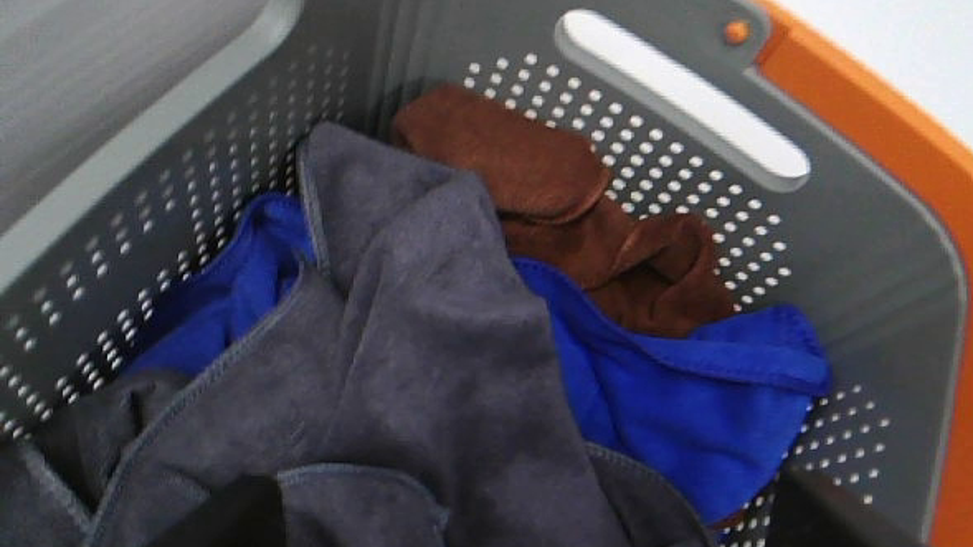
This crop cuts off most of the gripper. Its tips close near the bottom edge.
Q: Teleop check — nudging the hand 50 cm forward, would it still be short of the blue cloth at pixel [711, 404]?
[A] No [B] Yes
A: A
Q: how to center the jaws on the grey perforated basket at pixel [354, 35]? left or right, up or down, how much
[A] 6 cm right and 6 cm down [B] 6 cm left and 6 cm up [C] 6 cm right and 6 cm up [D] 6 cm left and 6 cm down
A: B
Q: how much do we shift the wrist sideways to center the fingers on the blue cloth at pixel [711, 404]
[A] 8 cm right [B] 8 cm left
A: A
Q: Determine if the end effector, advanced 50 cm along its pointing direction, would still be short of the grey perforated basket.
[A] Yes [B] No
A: B
